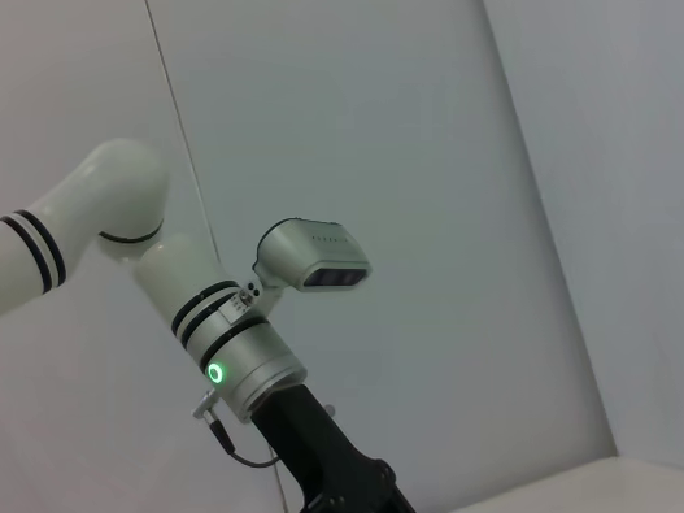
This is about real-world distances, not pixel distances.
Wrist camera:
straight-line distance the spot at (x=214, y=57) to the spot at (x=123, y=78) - 0.097m
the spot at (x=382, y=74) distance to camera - 0.884m
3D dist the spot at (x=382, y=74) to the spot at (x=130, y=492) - 0.521m
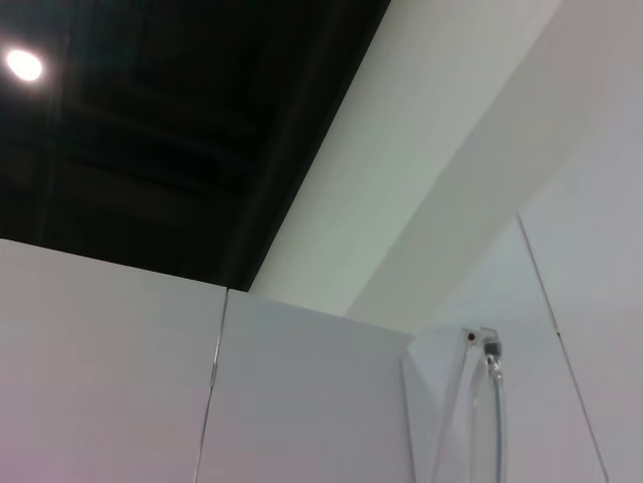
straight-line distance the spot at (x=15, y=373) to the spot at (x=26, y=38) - 2.265m
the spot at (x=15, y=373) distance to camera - 0.876m
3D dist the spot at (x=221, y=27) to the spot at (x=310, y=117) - 0.525m
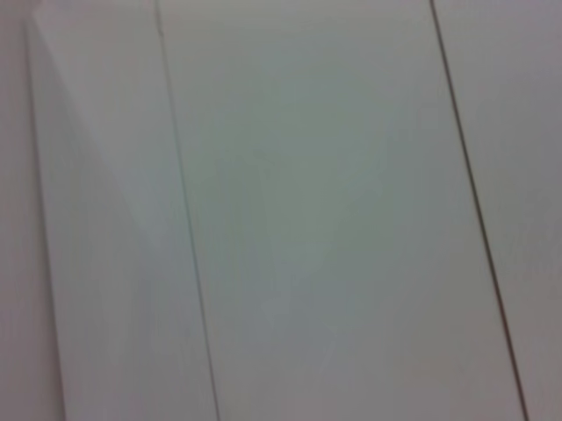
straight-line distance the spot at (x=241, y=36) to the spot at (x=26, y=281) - 0.626m
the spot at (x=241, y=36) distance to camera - 0.678m
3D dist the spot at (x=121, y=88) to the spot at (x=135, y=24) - 0.104m
